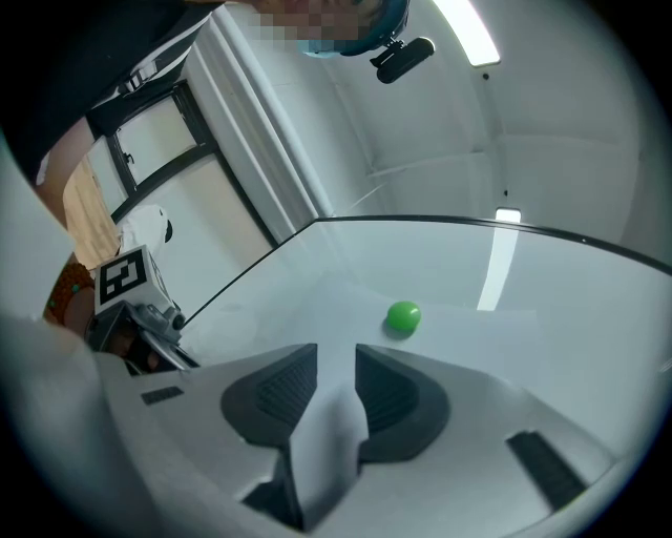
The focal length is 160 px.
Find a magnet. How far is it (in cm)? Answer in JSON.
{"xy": [404, 316], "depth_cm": 12.5}
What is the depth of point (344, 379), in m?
0.109
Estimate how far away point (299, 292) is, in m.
0.230
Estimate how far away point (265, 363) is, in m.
0.065
